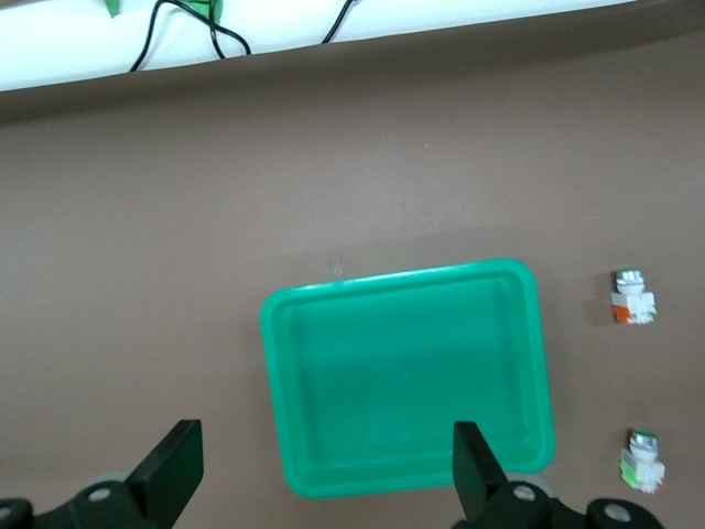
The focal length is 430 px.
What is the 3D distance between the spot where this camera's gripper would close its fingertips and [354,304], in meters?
0.378

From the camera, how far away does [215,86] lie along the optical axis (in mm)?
541

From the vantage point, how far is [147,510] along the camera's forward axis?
0.362 feet

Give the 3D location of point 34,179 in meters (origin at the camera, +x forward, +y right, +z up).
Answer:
(0.559, -0.425, 0.119)

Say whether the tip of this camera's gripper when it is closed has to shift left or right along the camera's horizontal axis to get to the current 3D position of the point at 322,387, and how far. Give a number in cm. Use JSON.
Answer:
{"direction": "left", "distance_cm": 3.3}

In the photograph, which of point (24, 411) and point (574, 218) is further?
point (24, 411)

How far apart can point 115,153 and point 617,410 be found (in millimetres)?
721

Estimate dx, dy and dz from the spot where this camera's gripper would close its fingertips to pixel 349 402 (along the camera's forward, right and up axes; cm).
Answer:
(38.3, 0.2, -10.9)

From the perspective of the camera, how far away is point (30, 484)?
0.578 metres

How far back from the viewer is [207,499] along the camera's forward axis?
56.5 centimetres

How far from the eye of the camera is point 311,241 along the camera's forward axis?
0.542m

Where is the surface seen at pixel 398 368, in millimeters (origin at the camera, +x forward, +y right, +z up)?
(542, 54, -126)

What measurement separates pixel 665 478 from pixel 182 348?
637 mm

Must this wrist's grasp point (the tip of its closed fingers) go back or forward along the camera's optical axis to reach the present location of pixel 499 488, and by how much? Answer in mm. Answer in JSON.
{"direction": "back", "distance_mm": 54}

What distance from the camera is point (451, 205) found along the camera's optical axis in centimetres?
53.1

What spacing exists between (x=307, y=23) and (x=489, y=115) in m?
0.254

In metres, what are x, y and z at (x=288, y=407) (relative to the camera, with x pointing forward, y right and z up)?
(0.530, -0.084, -0.171)

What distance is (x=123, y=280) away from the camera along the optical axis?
55.8 cm

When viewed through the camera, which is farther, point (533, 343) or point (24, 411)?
point (24, 411)

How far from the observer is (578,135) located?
1.703ft

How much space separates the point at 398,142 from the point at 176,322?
14.44 inches

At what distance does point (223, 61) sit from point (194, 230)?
0.719ft

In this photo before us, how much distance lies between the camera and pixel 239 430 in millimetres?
558

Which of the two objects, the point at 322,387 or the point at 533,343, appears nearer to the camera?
the point at 533,343

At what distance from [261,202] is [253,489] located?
1.239 ft
